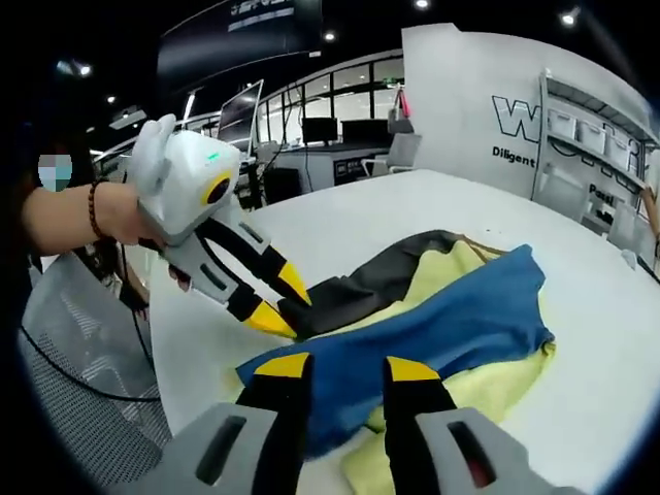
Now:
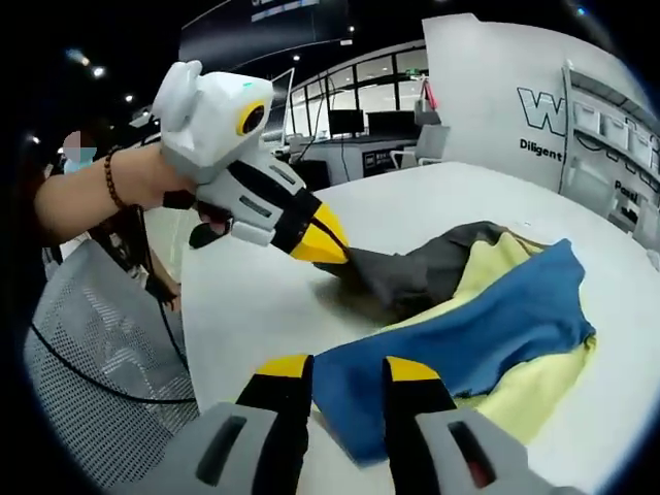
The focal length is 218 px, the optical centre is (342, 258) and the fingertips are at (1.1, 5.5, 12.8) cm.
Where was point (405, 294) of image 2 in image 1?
[349, 306]
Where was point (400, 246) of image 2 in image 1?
[353, 257]
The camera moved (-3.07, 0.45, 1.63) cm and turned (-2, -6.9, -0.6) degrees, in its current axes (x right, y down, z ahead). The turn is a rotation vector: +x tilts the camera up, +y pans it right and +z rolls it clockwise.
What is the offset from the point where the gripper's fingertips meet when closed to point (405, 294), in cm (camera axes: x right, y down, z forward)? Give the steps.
Match in image 1: (349, 306)
Lens distortion: too large to triangulate
Depth by eye: about 18.3 cm
Right of the camera: about 5.5 cm
Down from the camera: about 3.1 cm
Offset = (right, down, depth) - fingertips = (5.5, 3.1, 18.3) - (1.1, 5.5, 12.8) = (4.4, -2.4, 5.5) cm
Between the fingers? no
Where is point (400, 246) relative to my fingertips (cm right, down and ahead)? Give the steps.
Match in image 1: (353, 257)
Lens distortion: too large to triangulate
Depth by eye: about 30.1 cm
Right of the camera: about 8.2 cm
Down from the camera: about -1.6 cm
Offset = (right, down, depth) - fingertips = (8.2, -1.6, 30.1) - (1.1, 5.5, 12.8) = (7.1, -7.1, 17.3) cm
Between the fingers? no
